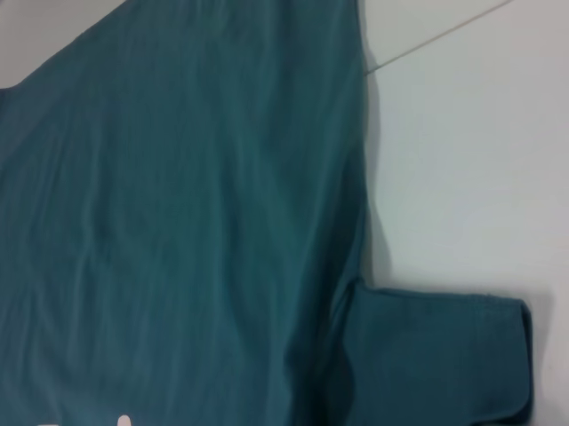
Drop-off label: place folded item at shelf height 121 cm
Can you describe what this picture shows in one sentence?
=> A teal garment, which looks like a shirt, lies loosely spread out on a pale flat surface with a thin seam line running across it.
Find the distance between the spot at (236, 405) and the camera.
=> 11.0 inches
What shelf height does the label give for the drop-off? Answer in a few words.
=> 121 cm
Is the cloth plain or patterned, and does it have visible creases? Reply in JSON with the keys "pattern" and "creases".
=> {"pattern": "plain", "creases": true}
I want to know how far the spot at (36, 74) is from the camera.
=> 27.5 inches
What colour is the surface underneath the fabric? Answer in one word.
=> White
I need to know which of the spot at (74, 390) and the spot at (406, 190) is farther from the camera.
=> the spot at (74, 390)
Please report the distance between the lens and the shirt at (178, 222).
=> 15.1 inches
